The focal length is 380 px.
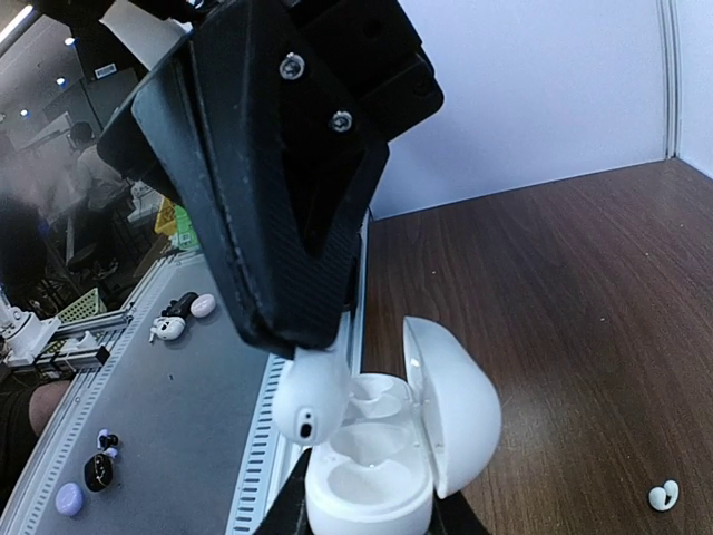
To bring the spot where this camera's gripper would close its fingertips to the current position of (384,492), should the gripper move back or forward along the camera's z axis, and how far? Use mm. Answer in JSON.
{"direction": "back", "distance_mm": 37}

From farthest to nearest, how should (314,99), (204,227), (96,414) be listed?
(96,414)
(314,99)
(204,227)

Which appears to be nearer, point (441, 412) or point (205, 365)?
point (441, 412)

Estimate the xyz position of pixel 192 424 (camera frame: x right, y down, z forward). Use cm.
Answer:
(-21.4, 20.0, 41.6)

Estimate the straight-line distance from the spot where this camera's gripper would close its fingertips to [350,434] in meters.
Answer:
0.029

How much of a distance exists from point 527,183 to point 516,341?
0.445 metres

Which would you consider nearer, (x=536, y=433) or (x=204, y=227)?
(x=204, y=227)

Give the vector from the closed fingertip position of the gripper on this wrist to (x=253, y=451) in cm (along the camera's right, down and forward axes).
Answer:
(-11.9, 14.7, 27.2)

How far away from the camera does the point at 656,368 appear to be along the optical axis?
0.294 m

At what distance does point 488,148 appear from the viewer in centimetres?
68.3

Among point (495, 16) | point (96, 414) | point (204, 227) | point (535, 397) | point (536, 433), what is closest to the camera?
point (204, 227)

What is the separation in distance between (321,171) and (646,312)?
43.3 cm

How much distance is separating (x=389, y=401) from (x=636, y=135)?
86.6 centimetres

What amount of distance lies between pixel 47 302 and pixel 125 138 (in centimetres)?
339.3

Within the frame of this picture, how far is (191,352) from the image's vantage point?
1.772ft

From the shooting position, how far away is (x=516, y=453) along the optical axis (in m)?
0.288

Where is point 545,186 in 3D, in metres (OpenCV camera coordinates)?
(0.346, -0.148, 0.646)

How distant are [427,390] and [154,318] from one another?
728 mm

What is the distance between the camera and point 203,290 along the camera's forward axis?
27.25 inches

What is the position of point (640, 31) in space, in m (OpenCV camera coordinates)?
(0.563, -0.472, 0.517)

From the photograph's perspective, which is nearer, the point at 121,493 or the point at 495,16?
the point at 121,493

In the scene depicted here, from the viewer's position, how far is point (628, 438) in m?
0.254

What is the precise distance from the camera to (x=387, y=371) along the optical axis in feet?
1.358

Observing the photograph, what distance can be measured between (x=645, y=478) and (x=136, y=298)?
936 millimetres

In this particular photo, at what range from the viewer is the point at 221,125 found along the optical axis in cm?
6.4

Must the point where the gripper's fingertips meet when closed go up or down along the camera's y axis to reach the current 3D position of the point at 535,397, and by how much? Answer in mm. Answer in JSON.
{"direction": "down", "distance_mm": 74}

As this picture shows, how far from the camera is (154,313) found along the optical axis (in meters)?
0.678
